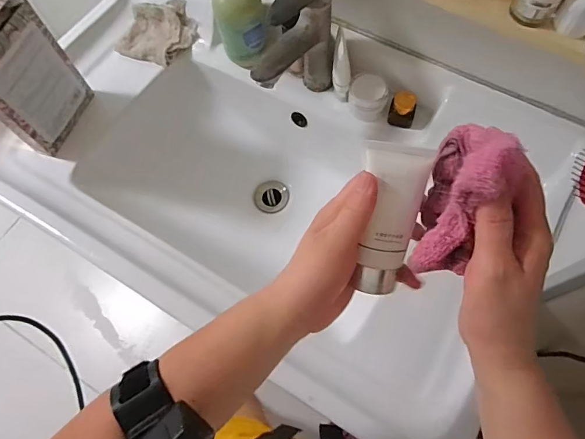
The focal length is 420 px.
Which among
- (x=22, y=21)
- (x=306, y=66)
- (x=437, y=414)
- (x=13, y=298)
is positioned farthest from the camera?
(x=13, y=298)

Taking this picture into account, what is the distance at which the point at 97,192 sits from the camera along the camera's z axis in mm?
676

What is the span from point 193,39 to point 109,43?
0.146m

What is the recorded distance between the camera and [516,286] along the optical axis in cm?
25.1

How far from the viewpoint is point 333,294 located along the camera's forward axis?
0.314m

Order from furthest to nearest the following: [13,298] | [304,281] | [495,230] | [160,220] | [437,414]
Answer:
[13,298], [160,220], [437,414], [304,281], [495,230]

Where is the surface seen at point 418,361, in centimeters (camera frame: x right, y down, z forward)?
(15.2, 16.9, 50.6)

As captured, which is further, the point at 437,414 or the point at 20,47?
the point at 20,47

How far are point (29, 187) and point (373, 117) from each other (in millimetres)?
507

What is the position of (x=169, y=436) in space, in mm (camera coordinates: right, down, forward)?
(-73, 131, 268)

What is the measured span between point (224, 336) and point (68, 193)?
0.446m

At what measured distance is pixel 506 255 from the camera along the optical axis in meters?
0.251

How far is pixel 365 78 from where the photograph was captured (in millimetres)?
601

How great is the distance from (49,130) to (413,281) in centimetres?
56.0

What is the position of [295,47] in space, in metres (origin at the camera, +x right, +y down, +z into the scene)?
(0.005, -0.213, 0.516)

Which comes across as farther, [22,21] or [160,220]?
[160,220]

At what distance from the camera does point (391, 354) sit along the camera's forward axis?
20.47 inches

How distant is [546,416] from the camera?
0.260 metres

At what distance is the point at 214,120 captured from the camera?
0.753 m

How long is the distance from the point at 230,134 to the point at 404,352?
47.3cm

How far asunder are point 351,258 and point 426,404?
10.83 inches

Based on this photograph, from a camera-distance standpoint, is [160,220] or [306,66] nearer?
[306,66]

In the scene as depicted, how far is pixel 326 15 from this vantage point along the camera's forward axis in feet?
1.728
